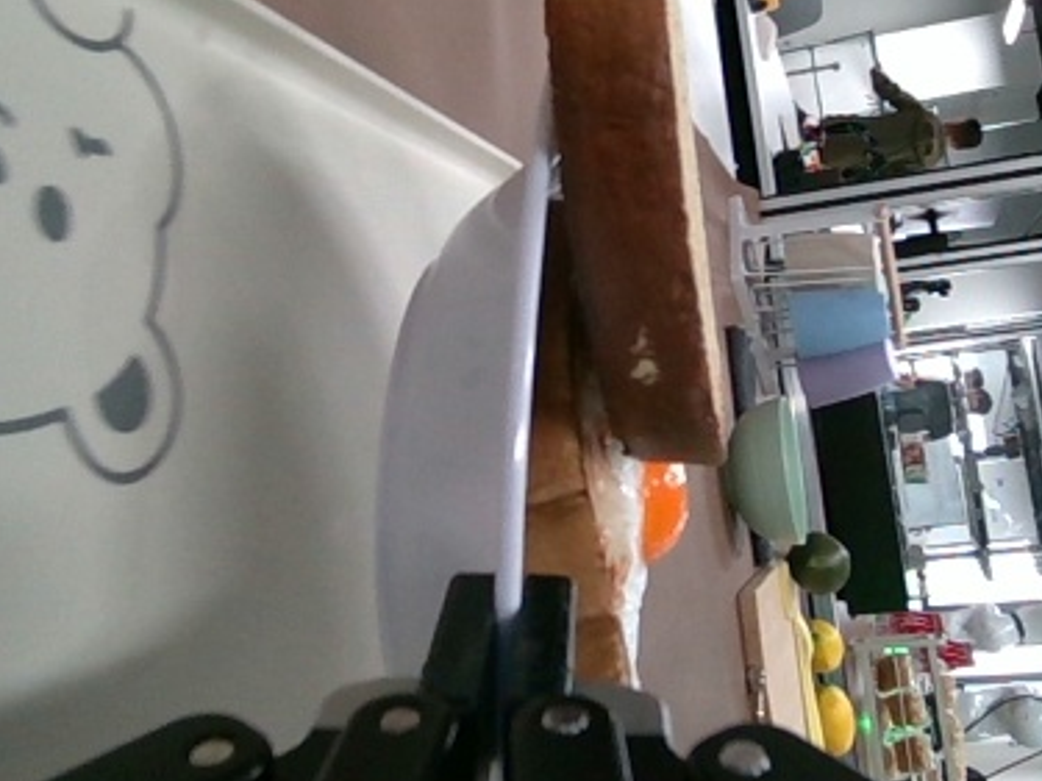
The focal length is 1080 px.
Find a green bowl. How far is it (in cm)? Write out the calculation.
Position in the image: (762, 479)
Edges: (758, 405), (768, 538)
Size in pixels = √((768 - 758)² + (538 - 405)²) = 133 px
Actual size ≈ 11.7 cm
Depth = focal length × actual size / size in pixels = 1080 × 11.7 / 133 = 95.0 cm
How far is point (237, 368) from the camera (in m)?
0.253
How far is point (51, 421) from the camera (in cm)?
19.4
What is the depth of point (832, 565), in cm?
113.6
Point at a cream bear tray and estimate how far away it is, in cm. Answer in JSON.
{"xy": [56, 243], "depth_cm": 20.2}
